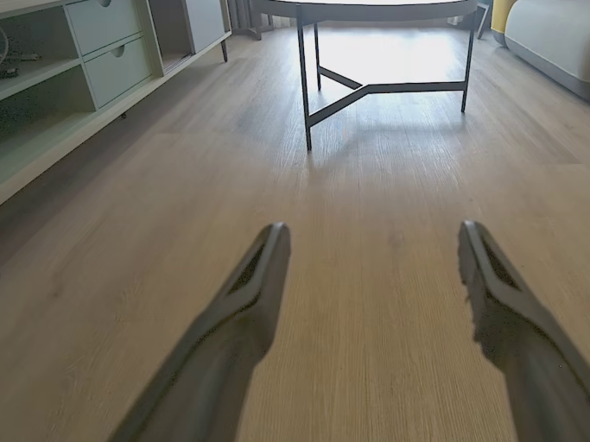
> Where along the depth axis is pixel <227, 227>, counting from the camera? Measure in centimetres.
112.5
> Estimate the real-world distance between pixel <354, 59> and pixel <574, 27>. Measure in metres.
1.227
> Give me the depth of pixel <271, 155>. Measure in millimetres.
1441
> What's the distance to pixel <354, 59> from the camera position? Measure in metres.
2.427
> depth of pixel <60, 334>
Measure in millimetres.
903
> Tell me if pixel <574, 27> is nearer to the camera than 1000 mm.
Nope
